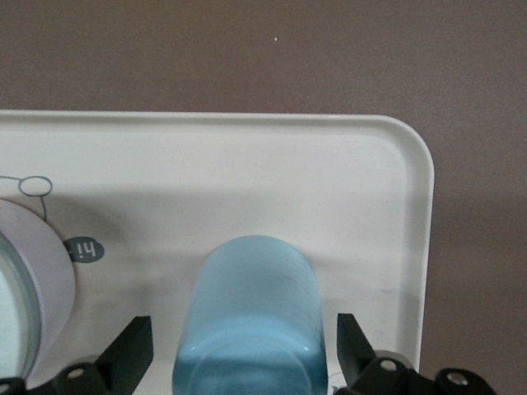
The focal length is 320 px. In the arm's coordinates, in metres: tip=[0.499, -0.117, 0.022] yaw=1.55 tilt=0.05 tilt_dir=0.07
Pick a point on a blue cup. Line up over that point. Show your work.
Blue cup: pixel (251, 317)
Spot straight below the gripper: (248, 298)
Error right in the picture ~ 0.005 m
Error up in the picture ~ 0.028 m (measured in the arm's xy plane; from this camera angle, the point appears below the landing spot)
Picture right, in the arm's axes = (cos(yaw), sin(yaw)) = (cos(1.55), sin(1.55)) = (0.021, 1.000)
Picture up, in the arm's axes = (-sin(yaw), cos(yaw)) = (-1.000, 0.021)
Move = error right * picture right + error up * picture up = 0.005 * (0.021, 1.000) + 0.028 * (-1.000, 0.021) = (-0.028, 0.006) m
New position = tip + move = (0.499, -0.117) + (-0.028, 0.006) = (0.471, -0.111) m
Length of the move = sqrt((-0.028)**2 + 0.006**2) = 0.029 m
Lined up to begin with (within 0.02 m)? 0.029 >= 0.02, so no
